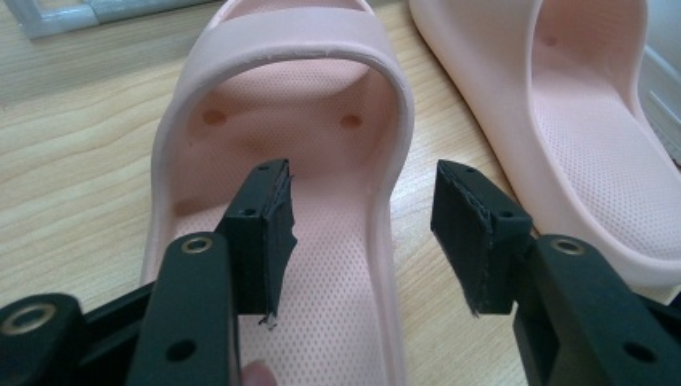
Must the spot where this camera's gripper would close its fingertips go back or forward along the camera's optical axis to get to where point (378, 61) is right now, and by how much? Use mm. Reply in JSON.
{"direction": "back", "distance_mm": 20}

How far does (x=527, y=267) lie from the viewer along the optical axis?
2.96 inches

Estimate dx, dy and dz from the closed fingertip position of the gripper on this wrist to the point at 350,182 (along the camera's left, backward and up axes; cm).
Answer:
(0.5, -5.7, 0.7)

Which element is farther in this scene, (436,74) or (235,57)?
(436,74)

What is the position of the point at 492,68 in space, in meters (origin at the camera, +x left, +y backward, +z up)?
(-0.087, -0.200, 0.072)

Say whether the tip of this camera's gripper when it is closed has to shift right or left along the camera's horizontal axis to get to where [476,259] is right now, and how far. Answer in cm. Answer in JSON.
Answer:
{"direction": "right", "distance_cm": 2.3}

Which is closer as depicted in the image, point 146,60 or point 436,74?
point 146,60

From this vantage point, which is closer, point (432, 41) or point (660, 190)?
point (660, 190)

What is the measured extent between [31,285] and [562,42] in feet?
1.069

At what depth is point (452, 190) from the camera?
0.314 ft

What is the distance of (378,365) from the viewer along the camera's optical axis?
0.438ft

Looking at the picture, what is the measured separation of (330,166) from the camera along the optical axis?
0.171 m

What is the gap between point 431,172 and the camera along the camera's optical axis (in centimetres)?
19.4

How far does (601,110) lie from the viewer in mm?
203

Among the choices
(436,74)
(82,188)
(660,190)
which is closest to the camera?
(82,188)

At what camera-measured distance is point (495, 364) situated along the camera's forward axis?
0.148m

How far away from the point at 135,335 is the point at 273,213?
0.037m

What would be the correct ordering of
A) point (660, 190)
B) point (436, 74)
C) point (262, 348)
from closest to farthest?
1. point (262, 348)
2. point (660, 190)
3. point (436, 74)

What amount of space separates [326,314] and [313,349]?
14 mm

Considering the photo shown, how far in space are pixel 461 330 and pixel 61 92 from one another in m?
0.227

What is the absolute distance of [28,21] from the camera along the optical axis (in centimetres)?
18.4

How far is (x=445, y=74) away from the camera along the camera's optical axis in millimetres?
239

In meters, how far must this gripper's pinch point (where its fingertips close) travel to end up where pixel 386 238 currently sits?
0.051

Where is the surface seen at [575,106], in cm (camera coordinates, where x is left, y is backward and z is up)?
(-13.7, -20.2, 5.0)

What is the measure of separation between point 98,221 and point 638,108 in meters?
0.293

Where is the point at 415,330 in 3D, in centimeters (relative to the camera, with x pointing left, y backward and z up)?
(-3.2, -14.9, -5.9)
